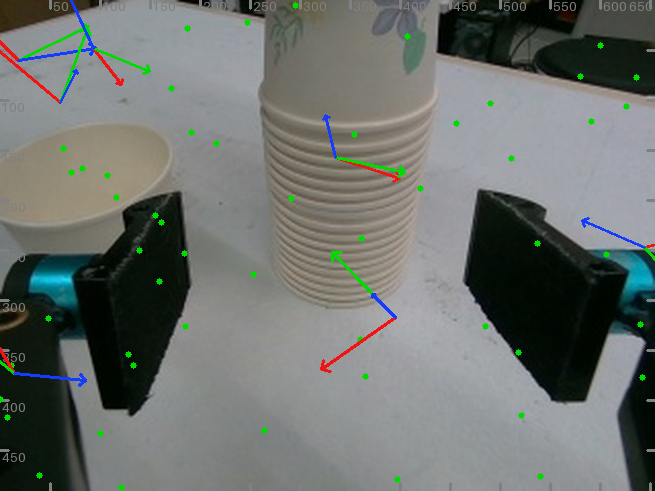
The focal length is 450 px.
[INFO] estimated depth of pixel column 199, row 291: 224 mm.
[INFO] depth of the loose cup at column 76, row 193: 197 mm.
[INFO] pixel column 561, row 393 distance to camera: 83 mm.
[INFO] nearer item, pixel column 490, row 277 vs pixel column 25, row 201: Pixel column 490, row 277.
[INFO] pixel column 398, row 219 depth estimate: 195 mm.
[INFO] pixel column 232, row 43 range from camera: 504 mm.
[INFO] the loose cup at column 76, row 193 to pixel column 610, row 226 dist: 289 mm.
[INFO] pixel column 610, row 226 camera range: 269 mm.
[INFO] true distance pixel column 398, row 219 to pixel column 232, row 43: 405 mm.
